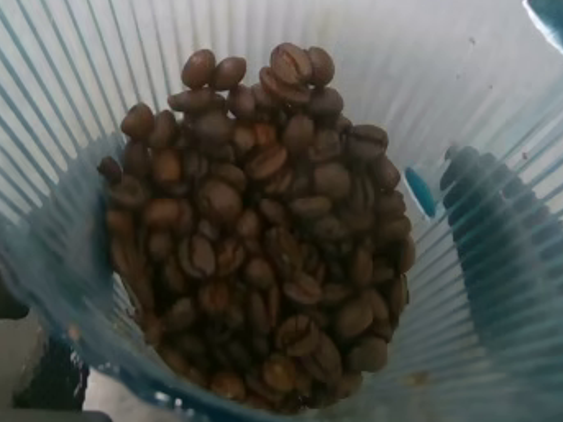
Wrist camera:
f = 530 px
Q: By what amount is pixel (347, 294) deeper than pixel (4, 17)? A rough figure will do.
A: 3 cm.
